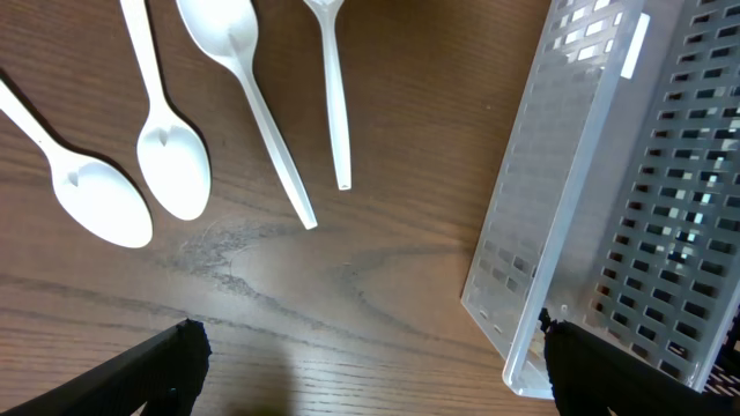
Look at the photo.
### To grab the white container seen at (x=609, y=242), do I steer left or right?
Hmm, right.

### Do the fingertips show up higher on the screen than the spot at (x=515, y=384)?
Yes.

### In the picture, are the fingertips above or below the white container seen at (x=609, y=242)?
In the picture, the fingertips are below the white container seen at (x=609, y=242).

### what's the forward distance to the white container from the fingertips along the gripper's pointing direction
Looks like 7.0 in.

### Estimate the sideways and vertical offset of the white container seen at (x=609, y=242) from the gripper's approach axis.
The gripper should go 7.3 in to the right and 3.1 in down.

